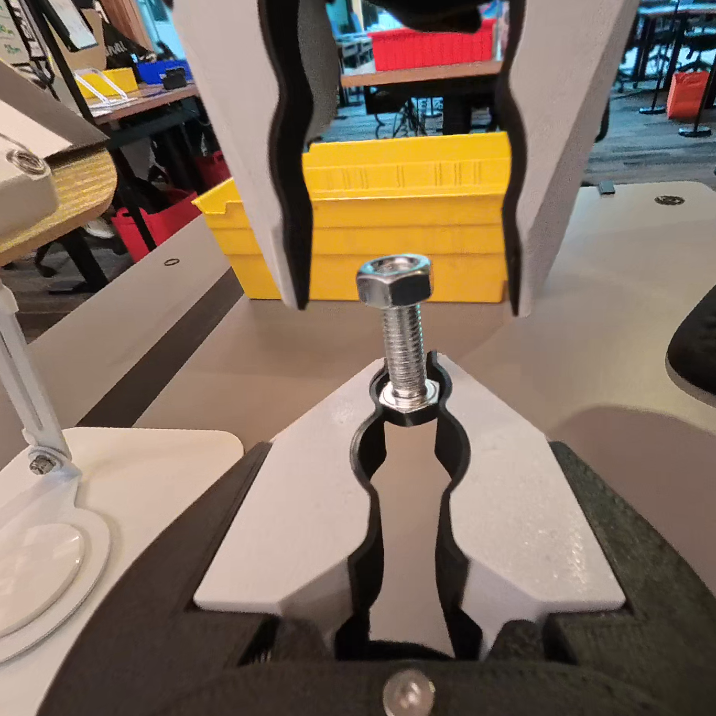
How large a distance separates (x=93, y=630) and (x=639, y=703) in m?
0.07

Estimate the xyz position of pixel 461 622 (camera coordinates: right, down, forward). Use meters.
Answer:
(0.048, 0.123, 0.176)

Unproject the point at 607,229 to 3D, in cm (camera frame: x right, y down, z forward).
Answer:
(30.2, -14.9, 48.7)

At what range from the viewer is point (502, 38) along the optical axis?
1538 mm

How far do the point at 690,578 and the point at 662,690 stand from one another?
0.065 ft

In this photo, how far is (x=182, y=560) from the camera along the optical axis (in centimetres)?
7.0

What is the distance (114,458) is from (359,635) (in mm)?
214

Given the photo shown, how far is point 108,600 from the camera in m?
0.07

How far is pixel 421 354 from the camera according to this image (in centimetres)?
10.7

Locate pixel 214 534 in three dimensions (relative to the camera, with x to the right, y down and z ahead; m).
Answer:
(-0.024, 0.032, 0.074)

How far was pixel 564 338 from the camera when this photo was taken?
33.3cm

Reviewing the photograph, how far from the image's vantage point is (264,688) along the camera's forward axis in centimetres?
4.7

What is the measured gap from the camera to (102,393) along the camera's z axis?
0.38 metres

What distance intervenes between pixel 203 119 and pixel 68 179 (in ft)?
11.21

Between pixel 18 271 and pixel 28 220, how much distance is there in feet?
10.72

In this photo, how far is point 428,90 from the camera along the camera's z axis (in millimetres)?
1559

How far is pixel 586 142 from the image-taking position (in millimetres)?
88

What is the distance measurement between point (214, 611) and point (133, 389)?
355 mm
